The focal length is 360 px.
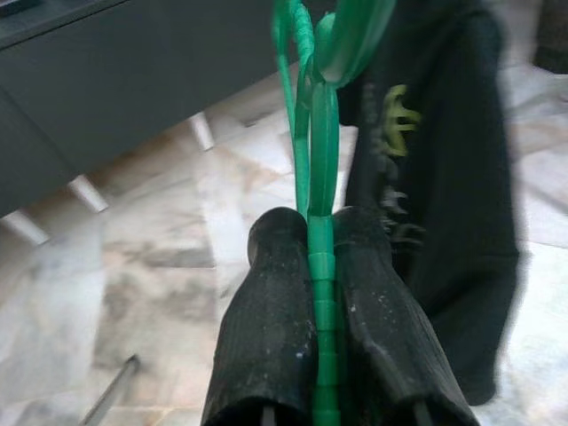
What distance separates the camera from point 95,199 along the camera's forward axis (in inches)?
43.46

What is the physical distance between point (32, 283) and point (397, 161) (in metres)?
1.100

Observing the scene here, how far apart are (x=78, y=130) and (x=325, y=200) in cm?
95.0

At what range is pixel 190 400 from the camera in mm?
765

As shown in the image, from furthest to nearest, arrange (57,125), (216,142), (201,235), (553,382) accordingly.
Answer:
(216,142) > (201,235) > (57,125) > (553,382)

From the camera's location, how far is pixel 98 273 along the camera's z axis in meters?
1.001

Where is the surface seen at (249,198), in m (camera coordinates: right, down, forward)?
(-0.104, -0.051, 1.088)

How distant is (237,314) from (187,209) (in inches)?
42.21

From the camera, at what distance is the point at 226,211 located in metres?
1.070

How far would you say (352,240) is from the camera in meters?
0.082

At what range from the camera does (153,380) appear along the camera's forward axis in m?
0.803

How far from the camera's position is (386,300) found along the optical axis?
0.206 ft

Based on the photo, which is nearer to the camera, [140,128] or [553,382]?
[553,382]

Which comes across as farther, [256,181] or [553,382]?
[256,181]

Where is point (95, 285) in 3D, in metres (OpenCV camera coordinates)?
(-0.522, 0.195, 0.979)

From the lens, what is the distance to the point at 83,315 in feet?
3.043

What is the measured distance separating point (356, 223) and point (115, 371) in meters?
0.924

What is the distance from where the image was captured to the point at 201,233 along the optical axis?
1.033 metres

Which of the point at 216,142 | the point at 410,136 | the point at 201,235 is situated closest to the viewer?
the point at 410,136

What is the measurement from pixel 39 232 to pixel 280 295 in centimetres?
123.8

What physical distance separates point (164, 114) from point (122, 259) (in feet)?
1.413

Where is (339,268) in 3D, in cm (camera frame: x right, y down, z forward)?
(1.2, 1.1, 7.6)

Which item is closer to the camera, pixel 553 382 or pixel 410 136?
pixel 410 136
